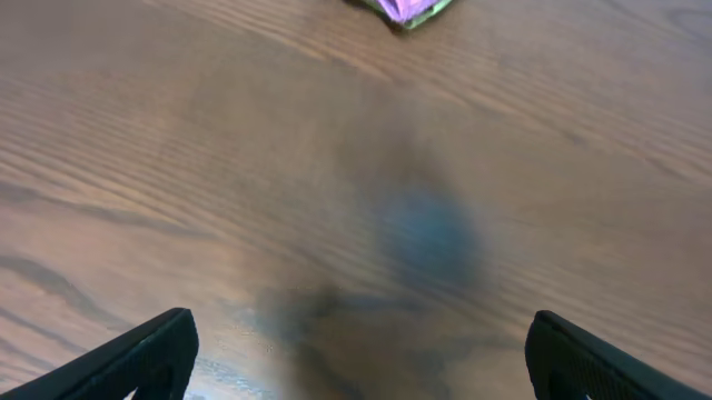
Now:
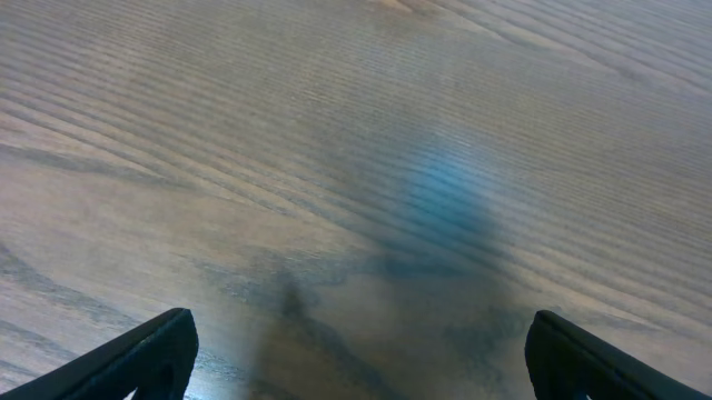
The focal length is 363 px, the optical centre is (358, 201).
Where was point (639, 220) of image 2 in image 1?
[569, 264]
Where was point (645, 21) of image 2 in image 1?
[591, 88]
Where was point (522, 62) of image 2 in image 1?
[483, 127]
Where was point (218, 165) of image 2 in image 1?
[232, 218]
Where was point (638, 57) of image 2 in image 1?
[581, 121]
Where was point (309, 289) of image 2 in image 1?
[303, 320]
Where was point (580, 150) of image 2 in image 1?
[526, 204]
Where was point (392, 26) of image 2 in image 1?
[375, 95]
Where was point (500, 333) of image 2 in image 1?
[450, 356]
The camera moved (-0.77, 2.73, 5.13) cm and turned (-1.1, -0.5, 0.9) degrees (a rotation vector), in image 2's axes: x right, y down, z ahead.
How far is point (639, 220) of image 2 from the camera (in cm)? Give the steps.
In image 1: (569, 264)
Lens distortion: small
Without the rotation = (569, 264) rotated by (1.1, 0.5, -0.9) degrees = (574, 254)
Parallax in x = 574 - 639 = -65 px
Pixels from centre = 574 - 358 = 216 px
Depth = (focal length · move right - pixels from centre · move ahead) / parallax = (363 · (-0.77) - 216 · 5.13) / (-65) = (-279.51 - 1108.08) / (-65) = -1387.59 / (-65) = 21.3 cm
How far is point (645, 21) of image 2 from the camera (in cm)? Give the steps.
In image 1: (591, 88)
Lens distortion: small
Without the rotation = (591, 88) rotated by (1.1, 0.5, -0.9) degrees = (595, 76)
Parallax in y = 76 - 21 = 55 px
Pixels from centre = 76 - 201 = -125 px
Depth = (focal length · move down - pixels from centre · move ahead) / parallax = (363 · 2.73 - (-125) · 5.13) / 55 = (990.99 - (-641.25)) / 55 = 1632.24 / 55 = 29.7 cm
